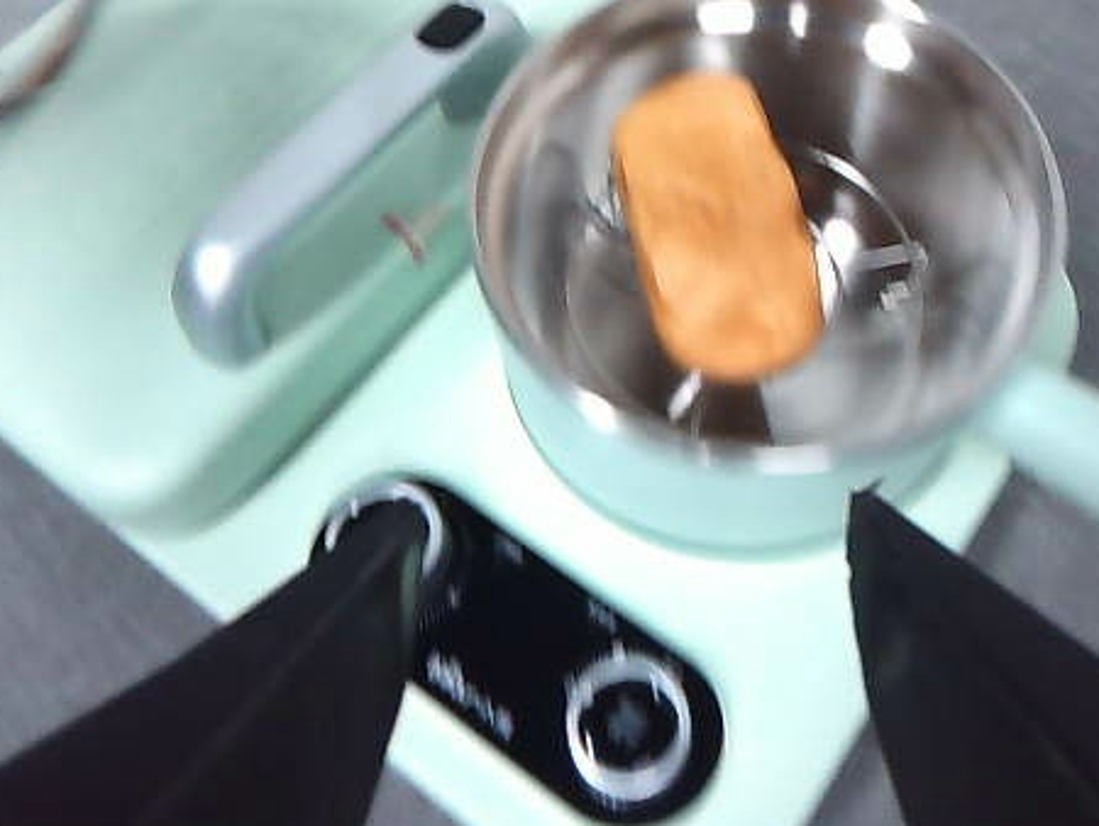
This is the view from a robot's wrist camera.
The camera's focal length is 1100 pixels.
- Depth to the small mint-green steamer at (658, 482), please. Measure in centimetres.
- Seen from the camera, the small mint-green steamer at (658, 482) lies at a depth of 27.9 cm.
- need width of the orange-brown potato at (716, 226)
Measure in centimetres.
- The true width of the orange-brown potato at (716, 226) is 4.6 cm.
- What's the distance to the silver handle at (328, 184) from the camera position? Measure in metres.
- From the viewpoint of this photo, the silver handle at (328, 184) is 0.312 m away.
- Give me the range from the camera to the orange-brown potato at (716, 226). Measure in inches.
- The depth of the orange-brown potato at (716, 226) is 11.3 in.
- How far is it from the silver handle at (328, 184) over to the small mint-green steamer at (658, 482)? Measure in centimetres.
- The real-world distance between the silver handle at (328, 184) and the small mint-green steamer at (658, 482) is approximately 12.5 cm.
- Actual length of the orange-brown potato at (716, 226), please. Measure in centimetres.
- Lengthwise, the orange-brown potato at (716, 226) comes in at around 8.9 cm.
